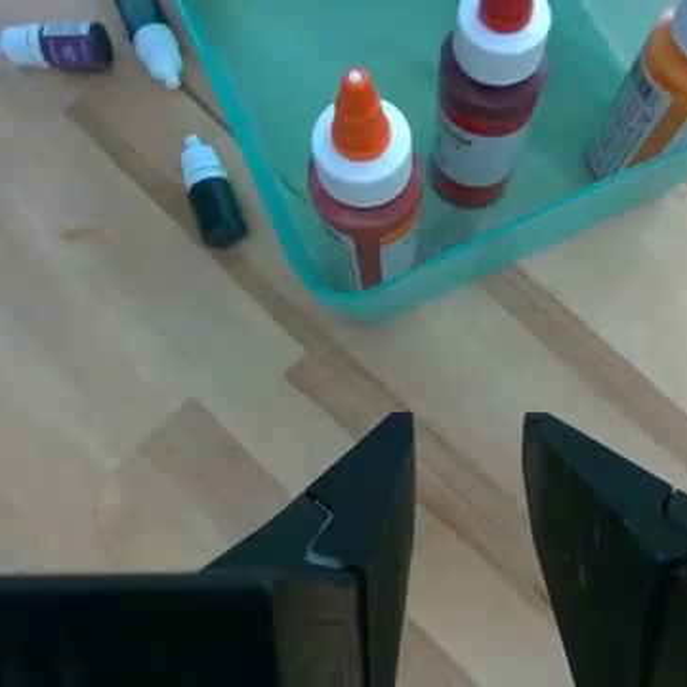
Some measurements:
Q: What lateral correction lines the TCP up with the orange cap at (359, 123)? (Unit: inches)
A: Probably 1.0 in left.
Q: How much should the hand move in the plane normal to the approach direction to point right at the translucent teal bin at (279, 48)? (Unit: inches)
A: It's 3.0 in left and 3.2 in up.
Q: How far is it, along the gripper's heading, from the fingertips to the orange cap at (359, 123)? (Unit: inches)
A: 2.7 in from the fingertips.
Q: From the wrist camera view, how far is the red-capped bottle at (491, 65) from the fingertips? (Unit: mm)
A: The gap is 122 mm.
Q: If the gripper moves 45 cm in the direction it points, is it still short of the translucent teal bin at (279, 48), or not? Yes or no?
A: no
